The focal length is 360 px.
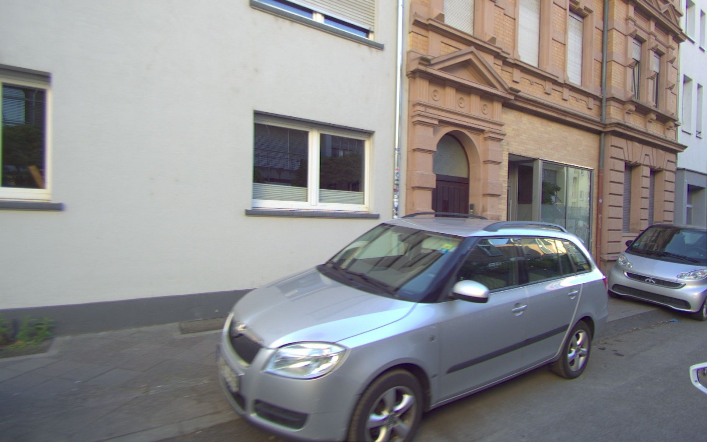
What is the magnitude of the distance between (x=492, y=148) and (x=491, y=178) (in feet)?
1.99

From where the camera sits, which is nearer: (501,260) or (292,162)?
(501,260)

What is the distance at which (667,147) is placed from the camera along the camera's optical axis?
1273cm

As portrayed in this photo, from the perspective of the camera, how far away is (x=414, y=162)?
22.1 ft

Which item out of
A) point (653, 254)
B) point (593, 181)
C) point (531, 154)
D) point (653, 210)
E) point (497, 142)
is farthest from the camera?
point (653, 210)

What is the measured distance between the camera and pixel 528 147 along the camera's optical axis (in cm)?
876

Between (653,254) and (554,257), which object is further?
(653,254)

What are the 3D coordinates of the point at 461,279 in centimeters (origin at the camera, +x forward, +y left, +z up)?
(456, -132, -67)

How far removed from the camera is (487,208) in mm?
7832

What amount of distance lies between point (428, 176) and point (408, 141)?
73 centimetres

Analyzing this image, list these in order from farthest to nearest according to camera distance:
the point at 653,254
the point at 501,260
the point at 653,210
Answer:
the point at 653,210 → the point at 653,254 → the point at 501,260

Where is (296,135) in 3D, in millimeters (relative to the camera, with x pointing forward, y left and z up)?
(8444, 1398, 1975)

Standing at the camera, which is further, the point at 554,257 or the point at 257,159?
the point at 257,159

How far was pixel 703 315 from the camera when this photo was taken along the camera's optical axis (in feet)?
20.9

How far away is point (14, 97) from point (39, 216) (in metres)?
3.83

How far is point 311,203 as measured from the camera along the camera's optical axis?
6.00 metres

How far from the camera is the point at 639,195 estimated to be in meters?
11.7

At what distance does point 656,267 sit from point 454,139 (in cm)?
437

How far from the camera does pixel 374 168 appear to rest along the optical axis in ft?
21.1

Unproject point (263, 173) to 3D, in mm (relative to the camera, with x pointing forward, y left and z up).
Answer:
(11559, 2946, 1533)

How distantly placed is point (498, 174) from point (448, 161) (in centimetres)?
114

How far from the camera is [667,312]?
6.43m

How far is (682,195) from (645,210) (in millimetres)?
1886
